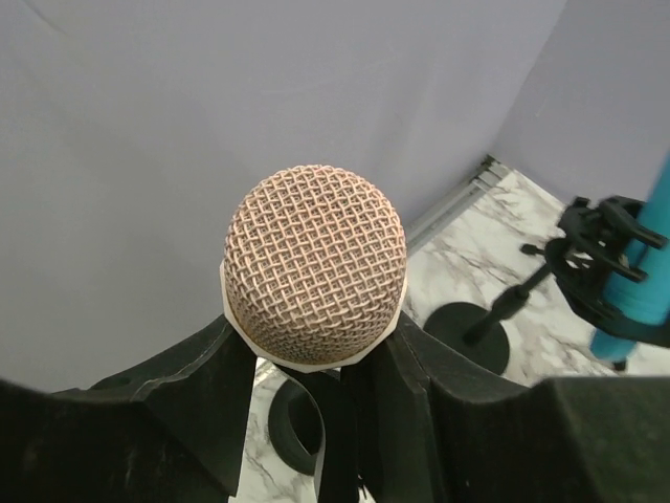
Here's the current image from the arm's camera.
> distance from the spot at pixel (359, 28) to the spot at pixel (106, 60)?
[1] 27.5 cm [2] 16.5 cm
2
> Need the closer of the spot at pixel (194, 365) and the spot at pixel (359, 28) to the camera.
[1] the spot at pixel (194, 365) [2] the spot at pixel (359, 28)
1
> Camera-wise, the spot at pixel (75, 38) or the spot at pixel (203, 462), which is closer?
[1] the spot at pixel (203, 462) [2] the spot at pixel (75, 38)
1
> For the spot at pixel (106, 60) and the spot at pixel (253, 431), which is farther from the camera?
[1] the spot at pixel (106, 60) [2] the spot at pixel (253, 431)
2
> Estimate how far from the lens the spot at pixel (335, 86) is.
[1] 13.4 cm [2] 29.1 cm [3] 6.2 cm
2
